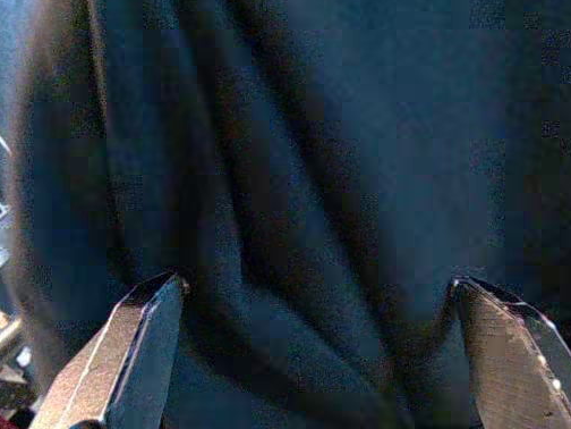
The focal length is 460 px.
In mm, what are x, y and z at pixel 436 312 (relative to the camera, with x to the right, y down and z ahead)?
(36, 24, 110)

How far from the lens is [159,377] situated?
0.084 meters

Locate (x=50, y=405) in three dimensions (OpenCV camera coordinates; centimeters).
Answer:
(-3.4, 2.8, 6.7)

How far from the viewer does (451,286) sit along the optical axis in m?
0.110

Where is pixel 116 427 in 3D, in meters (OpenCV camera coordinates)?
(-0.025, 0.031, 0.067)

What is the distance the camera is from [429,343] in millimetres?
110

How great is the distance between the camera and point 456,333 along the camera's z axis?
0.105 m

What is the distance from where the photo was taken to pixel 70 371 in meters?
0.072

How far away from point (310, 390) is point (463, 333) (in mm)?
40

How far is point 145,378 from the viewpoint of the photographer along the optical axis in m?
0.078

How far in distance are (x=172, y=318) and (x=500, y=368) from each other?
64 mm

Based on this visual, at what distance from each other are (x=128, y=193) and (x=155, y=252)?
14 mm

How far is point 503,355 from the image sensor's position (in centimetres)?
8.3

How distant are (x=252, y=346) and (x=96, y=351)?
0.136 ft

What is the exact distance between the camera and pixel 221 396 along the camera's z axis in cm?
10.6

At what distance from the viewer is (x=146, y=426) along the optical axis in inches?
3.04
